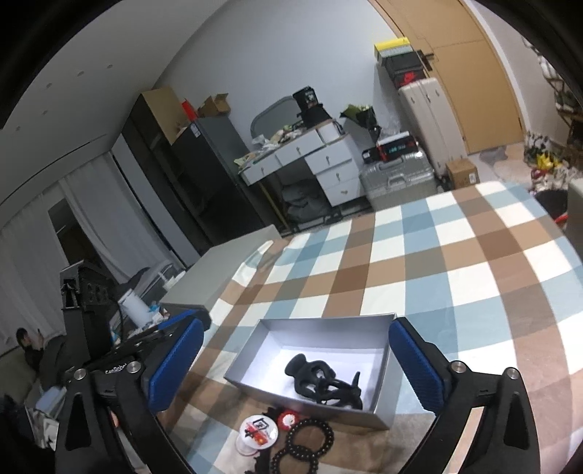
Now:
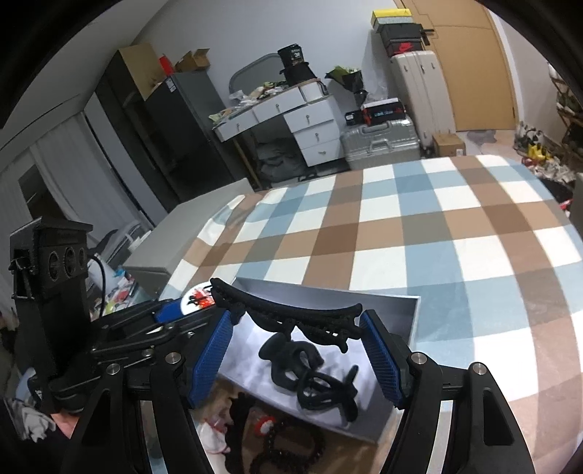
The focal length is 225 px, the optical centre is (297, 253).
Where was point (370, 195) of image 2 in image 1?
[380, 238]
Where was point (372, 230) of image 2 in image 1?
[380, 269]
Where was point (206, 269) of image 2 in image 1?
[240, 307]
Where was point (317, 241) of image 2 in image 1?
[335, 281]
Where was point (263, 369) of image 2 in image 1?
[288, 383]
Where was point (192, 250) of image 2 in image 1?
[228, 290]
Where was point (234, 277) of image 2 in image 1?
[265, 313]
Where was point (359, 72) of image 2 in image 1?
[371, 108]
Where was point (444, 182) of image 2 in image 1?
[444, 218]
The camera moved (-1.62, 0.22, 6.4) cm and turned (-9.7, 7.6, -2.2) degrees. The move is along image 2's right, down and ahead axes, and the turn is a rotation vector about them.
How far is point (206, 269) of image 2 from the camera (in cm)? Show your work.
Match in image 1: (240, 307)
Lens distortion: small
Without the rotation = (240, 307) rotated by (9.7, -7.6, 2.2) degrees = (207, 267)
Parallax in y = 267 - 269 = -2 px, too small to triangulate
Depth: about 41.3 cm
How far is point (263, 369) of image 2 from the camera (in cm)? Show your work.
Match in image 1: (288, 383)
Lens distortion: too large to triangulate
Depth: about 20.5 cm
